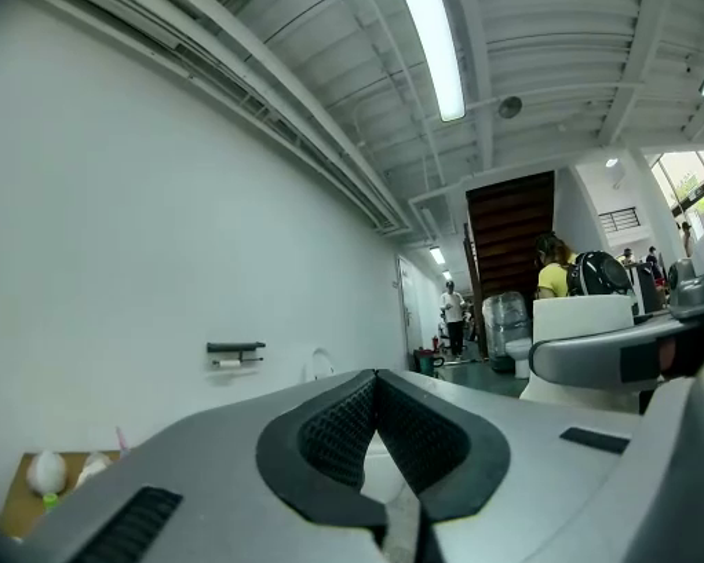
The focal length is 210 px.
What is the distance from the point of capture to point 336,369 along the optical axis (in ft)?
5.697

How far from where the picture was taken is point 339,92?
1339 mm

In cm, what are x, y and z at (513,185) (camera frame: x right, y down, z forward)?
(216.0, -129.8, 215.9)

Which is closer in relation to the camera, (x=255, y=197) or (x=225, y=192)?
(x=225, y=192)

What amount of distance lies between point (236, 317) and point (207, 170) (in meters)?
0.875

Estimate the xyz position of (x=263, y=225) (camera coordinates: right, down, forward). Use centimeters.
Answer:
(-60.7, -38.0, 135.1)

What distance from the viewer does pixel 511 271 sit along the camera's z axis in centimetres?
307.7

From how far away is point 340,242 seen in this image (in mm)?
2180

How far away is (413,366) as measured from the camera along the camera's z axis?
3295mm

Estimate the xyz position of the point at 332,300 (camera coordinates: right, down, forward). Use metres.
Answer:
(-0.175, 0.175, 1.879)

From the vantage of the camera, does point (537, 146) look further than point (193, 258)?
Yes

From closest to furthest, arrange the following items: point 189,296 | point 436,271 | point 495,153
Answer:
1. point 189,296
2. point 495,153
3. point 436,271

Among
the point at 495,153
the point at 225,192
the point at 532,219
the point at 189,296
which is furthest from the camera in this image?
the point at 532,219

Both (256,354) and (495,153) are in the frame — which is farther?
(495,153)

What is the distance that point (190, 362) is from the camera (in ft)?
2.730

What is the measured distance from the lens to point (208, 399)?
0.854 meters

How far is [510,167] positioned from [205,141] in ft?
9.452

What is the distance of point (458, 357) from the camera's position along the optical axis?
3968 mm

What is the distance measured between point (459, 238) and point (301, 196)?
3287 millimetres

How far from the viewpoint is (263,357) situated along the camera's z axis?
1183mm

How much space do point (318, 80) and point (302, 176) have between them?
83.6 centimetres

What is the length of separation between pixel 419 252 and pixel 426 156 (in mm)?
2906

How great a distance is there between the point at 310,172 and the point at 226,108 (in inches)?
37.58
